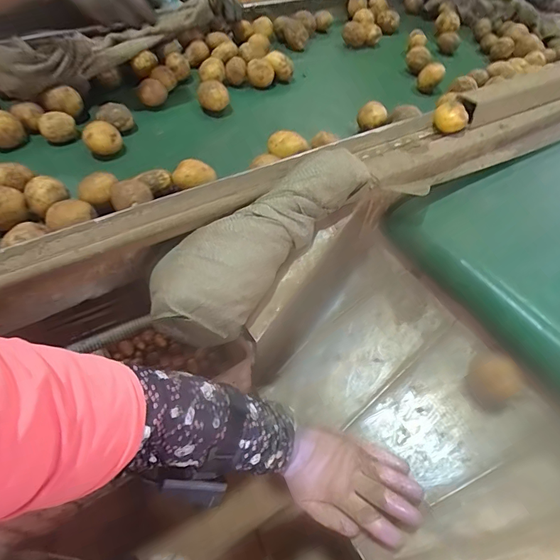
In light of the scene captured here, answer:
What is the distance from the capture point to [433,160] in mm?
542

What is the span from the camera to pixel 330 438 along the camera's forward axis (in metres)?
0.460

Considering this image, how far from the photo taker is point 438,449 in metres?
0.460

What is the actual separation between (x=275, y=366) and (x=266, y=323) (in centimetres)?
11.4

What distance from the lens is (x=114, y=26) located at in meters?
0.681

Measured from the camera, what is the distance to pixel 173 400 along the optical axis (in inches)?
13.30

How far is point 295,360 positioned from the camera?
21.64 inches

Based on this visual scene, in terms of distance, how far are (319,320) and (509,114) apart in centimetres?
42.4

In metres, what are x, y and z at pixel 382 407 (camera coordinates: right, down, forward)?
(0.128, 0.159, 0.497)

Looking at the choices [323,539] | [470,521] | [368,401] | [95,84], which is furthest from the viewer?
[323,539]

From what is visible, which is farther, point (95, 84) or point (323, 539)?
point (323, 539)

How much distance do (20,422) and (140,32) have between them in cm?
66.9

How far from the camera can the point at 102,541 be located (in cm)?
106.4

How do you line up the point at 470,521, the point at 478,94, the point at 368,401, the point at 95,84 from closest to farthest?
the point at 470,521 → the point at 368,401 → the point at 478,94 → the point at 95,84

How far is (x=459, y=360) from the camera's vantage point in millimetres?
503

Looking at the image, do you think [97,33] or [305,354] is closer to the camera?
[305,354]

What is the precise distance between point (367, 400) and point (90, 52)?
65.9cm

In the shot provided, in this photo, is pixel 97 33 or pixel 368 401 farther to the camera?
pixel 97 33

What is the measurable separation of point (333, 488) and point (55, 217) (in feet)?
1.398

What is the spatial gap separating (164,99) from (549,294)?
631mm

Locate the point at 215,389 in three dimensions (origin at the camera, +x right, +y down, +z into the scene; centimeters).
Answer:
(-6.3, 10.8, 39.4)

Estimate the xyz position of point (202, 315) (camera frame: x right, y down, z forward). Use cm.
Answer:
(-8.0, 3.7, 41.2)

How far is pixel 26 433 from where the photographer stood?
0.703 ft
